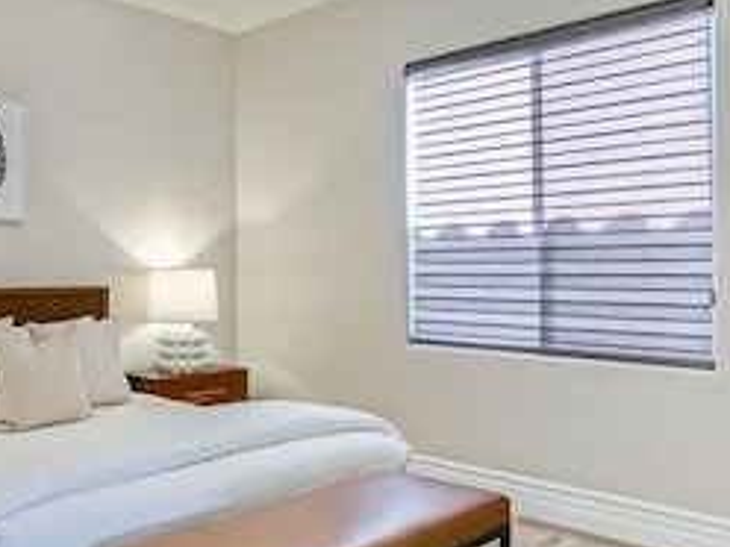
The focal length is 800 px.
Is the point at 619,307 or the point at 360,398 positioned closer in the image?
the point at 619,307

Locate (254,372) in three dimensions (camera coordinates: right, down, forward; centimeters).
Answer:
(-71, 62, 498)

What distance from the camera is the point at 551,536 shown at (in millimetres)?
3448

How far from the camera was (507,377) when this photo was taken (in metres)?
3.81

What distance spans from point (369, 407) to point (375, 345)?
35 cm

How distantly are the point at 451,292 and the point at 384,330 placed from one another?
457 millimetres

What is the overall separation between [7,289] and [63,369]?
0.98 m

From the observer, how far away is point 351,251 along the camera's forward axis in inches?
174

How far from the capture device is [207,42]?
4.93 meters

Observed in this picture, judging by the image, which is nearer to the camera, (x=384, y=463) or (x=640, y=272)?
(x=384, y=463)

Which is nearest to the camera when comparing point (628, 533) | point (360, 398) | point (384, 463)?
point (384, 463)

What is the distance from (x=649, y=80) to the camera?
3.36 meters

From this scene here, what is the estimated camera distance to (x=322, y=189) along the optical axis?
15.0 feet

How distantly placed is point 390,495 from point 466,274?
5.93ft

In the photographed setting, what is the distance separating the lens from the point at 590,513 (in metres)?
3.50

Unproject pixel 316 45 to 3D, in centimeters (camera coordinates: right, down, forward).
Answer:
(-30, -133, 460)

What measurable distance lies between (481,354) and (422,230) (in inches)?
28.5

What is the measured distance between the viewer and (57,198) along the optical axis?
418 centimetres

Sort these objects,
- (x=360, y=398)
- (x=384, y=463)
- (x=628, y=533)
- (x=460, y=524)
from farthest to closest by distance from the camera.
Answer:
(x=360, y=398), (x=628, y=533), (x=384, y=463), (x=460, y=524)

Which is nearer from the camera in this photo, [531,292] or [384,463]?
[384,463]

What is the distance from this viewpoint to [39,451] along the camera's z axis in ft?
8.05

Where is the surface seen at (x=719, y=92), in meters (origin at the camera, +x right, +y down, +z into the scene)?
(1.35, -0.69, 3.15)

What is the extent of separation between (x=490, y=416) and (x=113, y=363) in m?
1.79
